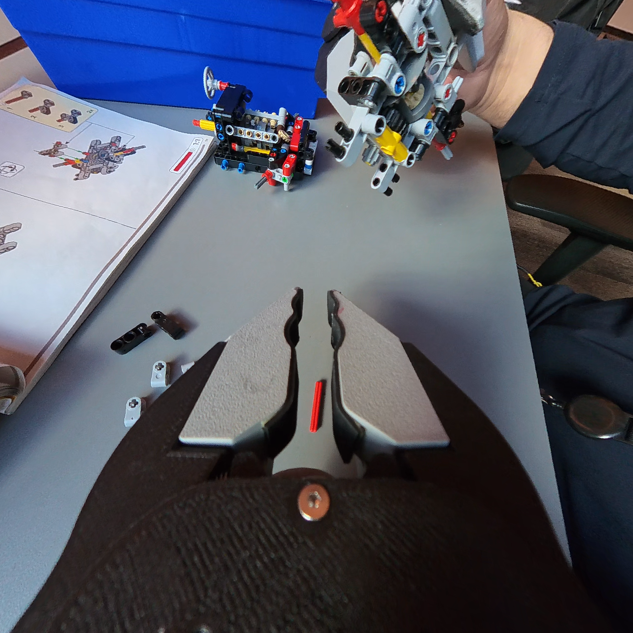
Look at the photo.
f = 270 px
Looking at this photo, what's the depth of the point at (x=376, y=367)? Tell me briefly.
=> Estimated at 3.3 inches.
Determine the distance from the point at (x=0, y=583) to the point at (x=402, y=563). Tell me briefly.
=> Estimated: 7.4 inches.
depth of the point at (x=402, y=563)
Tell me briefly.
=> 1.7 inches from the camera.
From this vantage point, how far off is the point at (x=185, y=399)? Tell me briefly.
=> About 2.9 inches.
